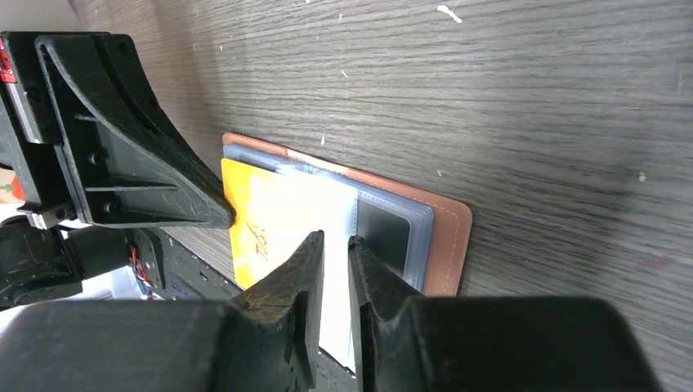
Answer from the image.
Estimate how far from the lens the spot at pixel <105, 293> is. Reply in plain English.
Measured from the camera, the spot at pixel <105, 293> is 66.9 cm away.

dist the spot at pixel <262, 57> to the spot at pixel <51, 30>? Reply in plain English.
Between the spot at pixel <262, 57> and the spot at pixel <51, 30>, the distance is 10.8 cm.

I want to know how far the spot at pixel <163, 216> is from the spot at pixel <458, 161>. Reply in plain English.
The spot at pixel <163, 216> and the spot at pixel <458, 161> sit about 17.0 cm from each other.

How far does the camera sit from the spot at pixel <107, 131>? Reply in plain English.
The scene depth at the spot at pixel <107, 131> is 18.7 cm.

